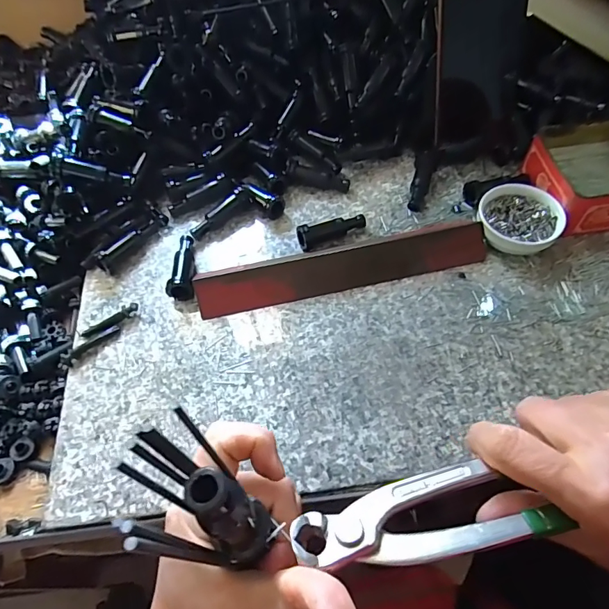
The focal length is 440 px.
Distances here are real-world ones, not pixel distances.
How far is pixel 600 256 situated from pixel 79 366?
1.534ft

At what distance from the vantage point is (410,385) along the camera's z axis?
34.4 cm

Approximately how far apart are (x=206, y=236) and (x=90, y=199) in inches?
4.63

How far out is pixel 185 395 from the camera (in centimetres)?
34.8

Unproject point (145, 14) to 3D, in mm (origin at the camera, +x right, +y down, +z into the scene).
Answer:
(-167, -305, 462)

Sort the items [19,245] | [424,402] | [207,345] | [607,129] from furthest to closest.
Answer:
1. [607,129]
2. [19,245]
3. [207,345]
4. [424,402]

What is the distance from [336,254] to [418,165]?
148 mm

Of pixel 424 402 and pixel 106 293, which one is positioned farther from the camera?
pixel 106 293

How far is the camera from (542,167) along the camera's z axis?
422mm

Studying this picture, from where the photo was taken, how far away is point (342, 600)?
0.515ft

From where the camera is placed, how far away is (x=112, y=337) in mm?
381

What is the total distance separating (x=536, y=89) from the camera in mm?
455

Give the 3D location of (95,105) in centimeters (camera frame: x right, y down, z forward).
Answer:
(-21.1, -20.1, 44.3)

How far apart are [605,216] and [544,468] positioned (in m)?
0.310

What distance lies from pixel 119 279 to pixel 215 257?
92mm

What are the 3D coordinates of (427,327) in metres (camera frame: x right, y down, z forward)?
(0.104, 0.020, 0.371)

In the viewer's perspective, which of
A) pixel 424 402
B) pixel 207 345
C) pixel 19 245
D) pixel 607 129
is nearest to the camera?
pixel 424 402

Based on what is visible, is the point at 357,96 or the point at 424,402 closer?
the point at 424,402

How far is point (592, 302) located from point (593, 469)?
249 mm

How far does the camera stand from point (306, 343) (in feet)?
1.207

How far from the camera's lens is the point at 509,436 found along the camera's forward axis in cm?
19.7

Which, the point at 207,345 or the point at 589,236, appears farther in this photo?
the point at 589,236

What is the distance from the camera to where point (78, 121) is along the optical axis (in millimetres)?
438
